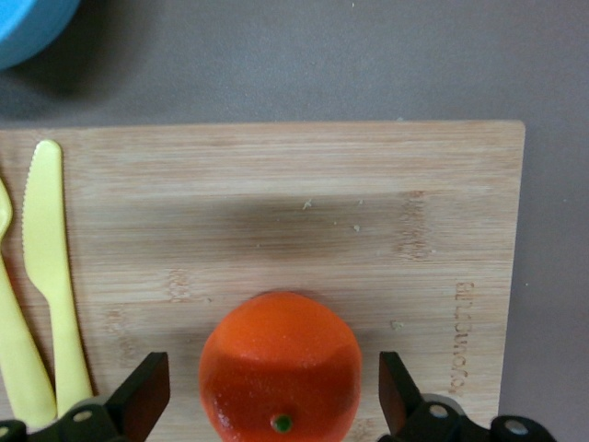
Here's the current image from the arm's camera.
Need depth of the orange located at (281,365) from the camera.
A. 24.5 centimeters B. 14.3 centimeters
B.
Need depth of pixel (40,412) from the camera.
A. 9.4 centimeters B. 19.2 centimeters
B.
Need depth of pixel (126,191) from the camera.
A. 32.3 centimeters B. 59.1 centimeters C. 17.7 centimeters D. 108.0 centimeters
C.
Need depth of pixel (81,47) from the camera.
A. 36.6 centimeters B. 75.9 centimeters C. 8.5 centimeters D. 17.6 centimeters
D.
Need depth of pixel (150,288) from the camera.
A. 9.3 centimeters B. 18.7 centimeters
B.
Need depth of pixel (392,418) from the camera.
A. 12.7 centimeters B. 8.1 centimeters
A.
